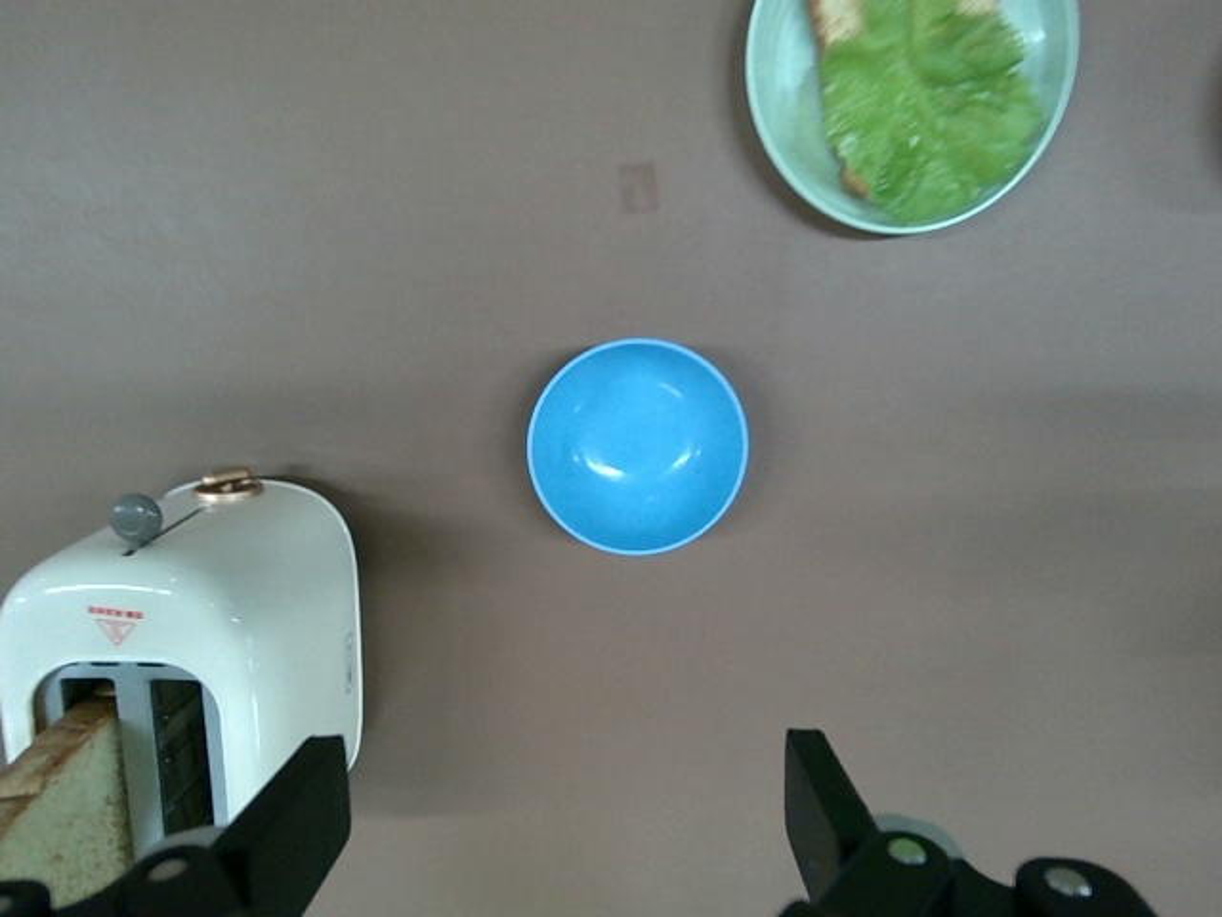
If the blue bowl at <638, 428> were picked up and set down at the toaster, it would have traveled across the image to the left.
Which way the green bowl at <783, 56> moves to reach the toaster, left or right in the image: left.
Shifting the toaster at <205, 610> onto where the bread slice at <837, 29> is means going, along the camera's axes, 32.9cm to the right, 32.6cm up and 7.4cm forward.
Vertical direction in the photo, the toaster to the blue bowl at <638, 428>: up.
